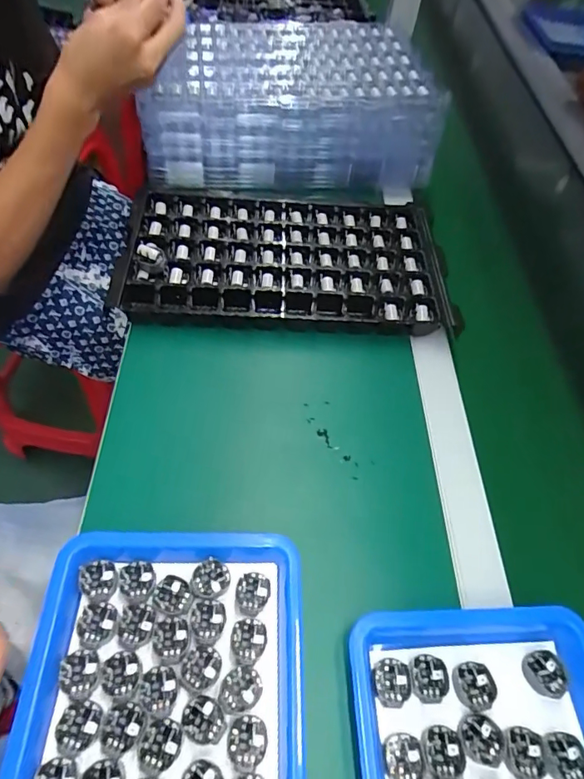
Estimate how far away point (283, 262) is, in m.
0.535
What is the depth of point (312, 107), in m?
0.598
